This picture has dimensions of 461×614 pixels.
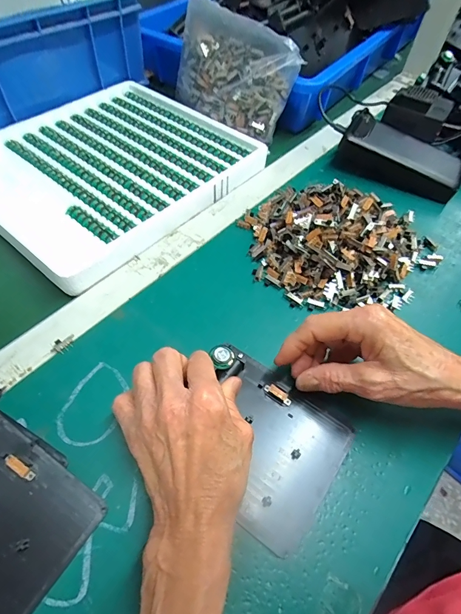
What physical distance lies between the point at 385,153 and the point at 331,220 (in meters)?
0.163

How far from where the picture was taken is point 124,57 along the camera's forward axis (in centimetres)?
56.8

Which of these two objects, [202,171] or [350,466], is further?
[202,171]

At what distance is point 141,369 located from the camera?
25.6 centimetres

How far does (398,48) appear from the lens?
76.9cm

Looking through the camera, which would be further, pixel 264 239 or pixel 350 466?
pixel 264 239

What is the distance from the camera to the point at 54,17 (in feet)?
1.527

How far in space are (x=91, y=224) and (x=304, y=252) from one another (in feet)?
0.757

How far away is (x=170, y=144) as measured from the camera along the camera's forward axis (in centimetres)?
49.3

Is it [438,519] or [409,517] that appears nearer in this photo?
[409,517]

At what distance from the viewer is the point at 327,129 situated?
0.525 m

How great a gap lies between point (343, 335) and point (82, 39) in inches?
21.65

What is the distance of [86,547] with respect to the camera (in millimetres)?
226

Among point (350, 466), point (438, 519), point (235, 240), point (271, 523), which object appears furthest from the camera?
point (438, 519)

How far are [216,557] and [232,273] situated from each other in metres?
0.254

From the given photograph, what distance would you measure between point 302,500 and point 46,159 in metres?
0.480

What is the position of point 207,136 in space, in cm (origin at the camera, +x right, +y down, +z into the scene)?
(-3.3, -23.9, 51.0)

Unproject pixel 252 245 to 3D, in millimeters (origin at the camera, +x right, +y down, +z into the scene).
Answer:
(23, -67, 398)

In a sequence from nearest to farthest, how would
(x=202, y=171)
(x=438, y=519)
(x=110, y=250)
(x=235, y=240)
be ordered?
(x=110, y=250)
(x=235, y=240)
(x=202, y=171)
(x=438, y=519)

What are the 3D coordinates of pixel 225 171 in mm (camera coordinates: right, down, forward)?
(-6, -173, 464)

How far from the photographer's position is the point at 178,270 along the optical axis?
0.377 m

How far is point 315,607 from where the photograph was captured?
0.704 feet

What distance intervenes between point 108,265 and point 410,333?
0.920 feet
